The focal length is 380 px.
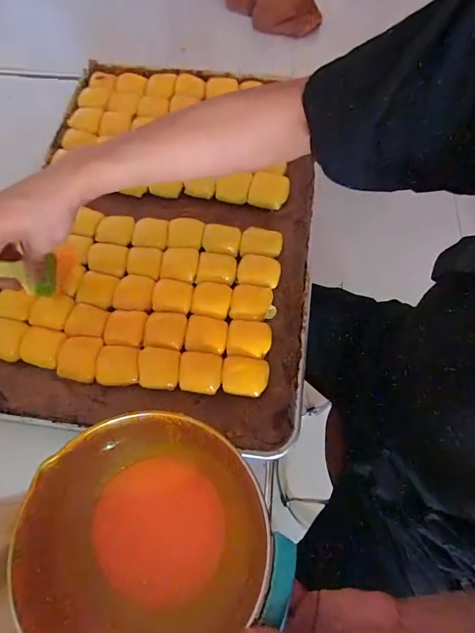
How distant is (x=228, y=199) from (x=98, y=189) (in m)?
0.232

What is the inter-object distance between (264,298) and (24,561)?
1.151 feet

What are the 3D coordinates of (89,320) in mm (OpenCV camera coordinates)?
(-187, 5, 466)

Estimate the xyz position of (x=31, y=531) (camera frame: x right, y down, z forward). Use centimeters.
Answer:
(-15.3, 15.9, 26.4)

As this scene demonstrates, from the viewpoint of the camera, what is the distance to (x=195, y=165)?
38.1 cm

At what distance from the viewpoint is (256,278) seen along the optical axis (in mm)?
497

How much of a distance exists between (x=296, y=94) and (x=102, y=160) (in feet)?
0.618

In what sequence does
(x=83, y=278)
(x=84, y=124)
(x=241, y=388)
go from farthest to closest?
(x=84, y=124) > (x=83, y=278) > (x=241, y=388)

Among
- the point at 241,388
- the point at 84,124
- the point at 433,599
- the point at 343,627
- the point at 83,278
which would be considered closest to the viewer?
the point at 343,627

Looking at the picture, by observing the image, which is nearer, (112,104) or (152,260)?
(152,260)

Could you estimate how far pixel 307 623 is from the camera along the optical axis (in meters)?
0.243

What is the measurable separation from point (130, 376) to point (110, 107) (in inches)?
17.83

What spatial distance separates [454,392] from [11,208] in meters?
0.507

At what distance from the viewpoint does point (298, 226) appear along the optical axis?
0.551 m

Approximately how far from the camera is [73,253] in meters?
0.500

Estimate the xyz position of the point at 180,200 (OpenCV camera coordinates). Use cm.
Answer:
(-8.5, -16.9, 55.8)

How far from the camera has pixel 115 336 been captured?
45.9cm

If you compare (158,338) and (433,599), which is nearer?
(433,599)

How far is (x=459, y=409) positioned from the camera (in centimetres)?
44.0

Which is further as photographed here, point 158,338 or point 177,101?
point 177,101

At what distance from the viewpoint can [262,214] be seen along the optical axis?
56.5 cm

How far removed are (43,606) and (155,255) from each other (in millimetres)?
389

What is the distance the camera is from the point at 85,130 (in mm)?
600
